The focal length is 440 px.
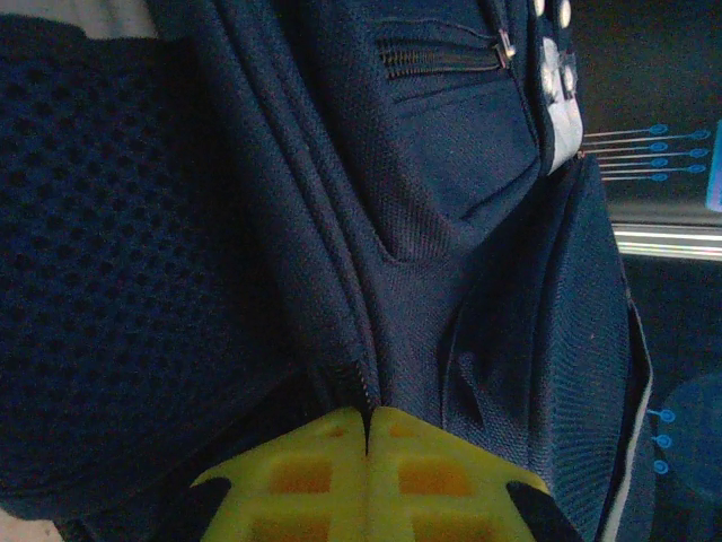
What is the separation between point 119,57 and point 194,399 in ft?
0.191

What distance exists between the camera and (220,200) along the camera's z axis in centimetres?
8.2

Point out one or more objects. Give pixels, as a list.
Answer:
- coarse mesh panel (102, 247)

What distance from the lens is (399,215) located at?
0.316ft

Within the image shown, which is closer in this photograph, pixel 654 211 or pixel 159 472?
pixel 159 472

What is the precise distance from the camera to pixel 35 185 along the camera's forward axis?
0.199 ft

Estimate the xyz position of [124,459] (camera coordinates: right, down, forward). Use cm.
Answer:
(-3.8, 3.0, 7.0)

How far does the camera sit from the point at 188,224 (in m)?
0.077

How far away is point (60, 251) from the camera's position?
0.063 metres

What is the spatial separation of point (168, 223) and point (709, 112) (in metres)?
0.579

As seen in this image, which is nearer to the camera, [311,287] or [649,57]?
[311,287]

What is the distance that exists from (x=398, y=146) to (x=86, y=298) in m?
0.062

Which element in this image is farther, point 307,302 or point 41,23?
point 307,302

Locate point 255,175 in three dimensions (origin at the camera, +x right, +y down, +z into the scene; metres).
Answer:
(-0.018, -0.016, 0.076)

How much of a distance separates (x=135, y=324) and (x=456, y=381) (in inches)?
3.67

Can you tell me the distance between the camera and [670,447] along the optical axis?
25.02 inches

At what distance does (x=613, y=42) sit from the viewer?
0.412 metres

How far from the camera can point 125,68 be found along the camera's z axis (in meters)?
0.069
